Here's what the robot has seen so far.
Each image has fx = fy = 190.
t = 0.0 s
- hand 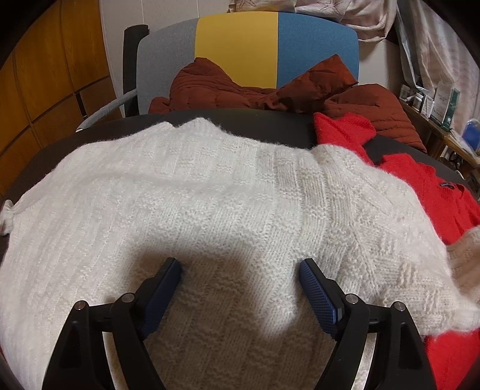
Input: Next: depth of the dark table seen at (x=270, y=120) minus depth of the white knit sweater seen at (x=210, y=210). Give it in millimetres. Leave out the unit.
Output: 148
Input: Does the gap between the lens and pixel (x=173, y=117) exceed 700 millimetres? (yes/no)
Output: no
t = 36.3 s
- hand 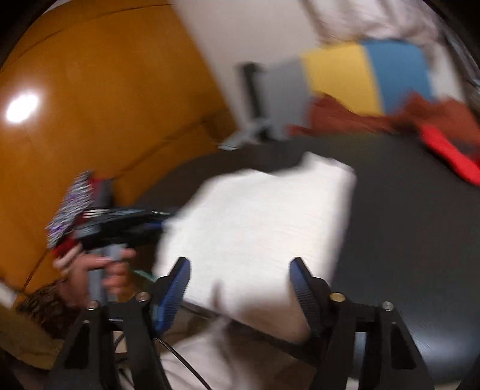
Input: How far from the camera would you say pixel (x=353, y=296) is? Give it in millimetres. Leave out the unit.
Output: 142
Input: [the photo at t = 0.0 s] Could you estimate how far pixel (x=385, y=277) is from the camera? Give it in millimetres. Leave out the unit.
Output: 81
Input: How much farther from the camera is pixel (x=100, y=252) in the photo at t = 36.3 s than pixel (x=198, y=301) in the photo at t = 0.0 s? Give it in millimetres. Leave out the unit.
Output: 103
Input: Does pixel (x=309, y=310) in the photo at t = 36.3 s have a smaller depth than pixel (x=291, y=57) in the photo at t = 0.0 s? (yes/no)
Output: yes
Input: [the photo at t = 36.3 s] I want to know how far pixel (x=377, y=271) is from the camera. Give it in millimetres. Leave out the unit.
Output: 147
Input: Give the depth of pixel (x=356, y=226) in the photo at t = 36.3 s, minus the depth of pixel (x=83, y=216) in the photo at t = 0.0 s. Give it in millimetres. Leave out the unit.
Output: 76
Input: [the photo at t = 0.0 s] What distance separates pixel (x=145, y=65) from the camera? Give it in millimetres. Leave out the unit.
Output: 661
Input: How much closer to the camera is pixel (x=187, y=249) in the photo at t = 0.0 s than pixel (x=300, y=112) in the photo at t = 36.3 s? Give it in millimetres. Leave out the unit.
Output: 886
